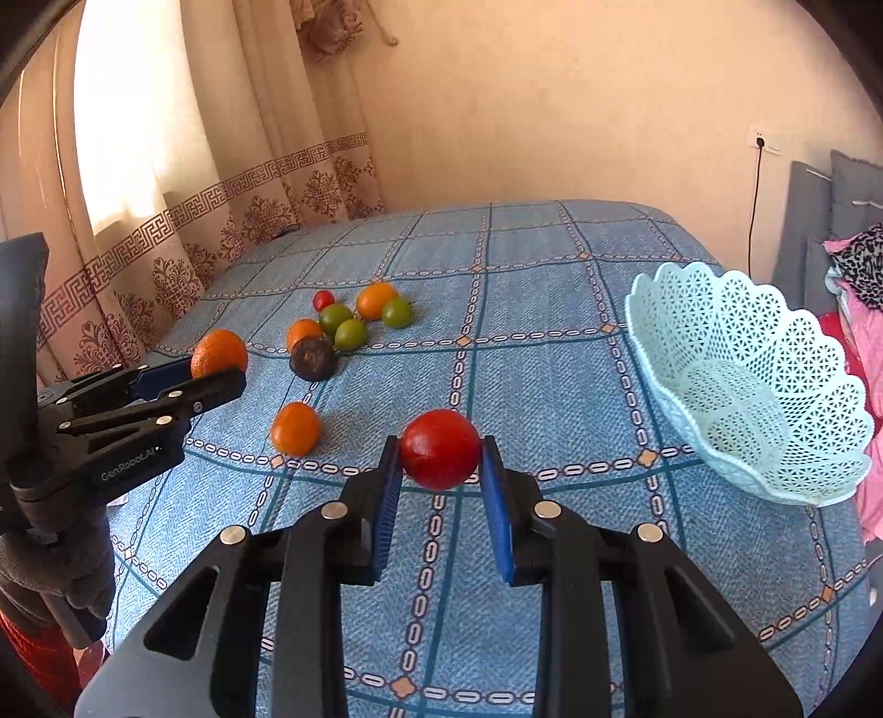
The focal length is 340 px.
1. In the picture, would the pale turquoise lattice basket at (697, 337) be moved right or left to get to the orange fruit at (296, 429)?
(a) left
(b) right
(a)
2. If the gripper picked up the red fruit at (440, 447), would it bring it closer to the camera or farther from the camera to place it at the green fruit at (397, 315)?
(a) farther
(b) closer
(a)
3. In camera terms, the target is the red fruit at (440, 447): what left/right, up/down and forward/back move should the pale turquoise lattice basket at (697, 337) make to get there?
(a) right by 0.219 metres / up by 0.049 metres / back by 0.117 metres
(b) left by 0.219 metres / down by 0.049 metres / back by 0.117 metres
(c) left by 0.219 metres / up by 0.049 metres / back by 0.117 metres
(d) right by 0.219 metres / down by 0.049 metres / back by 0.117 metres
(b)
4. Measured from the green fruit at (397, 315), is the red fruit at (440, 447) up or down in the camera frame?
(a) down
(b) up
(a)
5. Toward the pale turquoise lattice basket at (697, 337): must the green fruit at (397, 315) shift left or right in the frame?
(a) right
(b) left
(a)
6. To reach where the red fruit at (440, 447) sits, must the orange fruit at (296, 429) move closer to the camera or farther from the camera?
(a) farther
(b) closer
(b)
